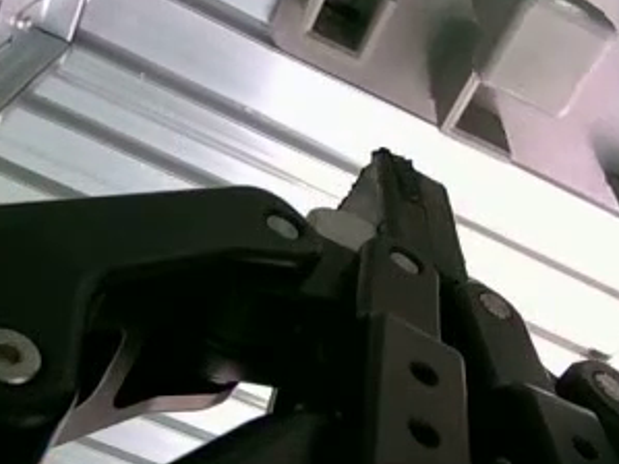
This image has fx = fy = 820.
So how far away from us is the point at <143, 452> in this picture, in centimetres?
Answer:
49.4
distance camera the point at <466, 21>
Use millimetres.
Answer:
350
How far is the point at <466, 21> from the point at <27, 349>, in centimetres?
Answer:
30.4
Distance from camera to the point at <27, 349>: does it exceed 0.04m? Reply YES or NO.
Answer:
YES.
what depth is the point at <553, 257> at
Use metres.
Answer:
0.413
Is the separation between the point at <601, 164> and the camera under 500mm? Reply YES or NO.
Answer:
YES.
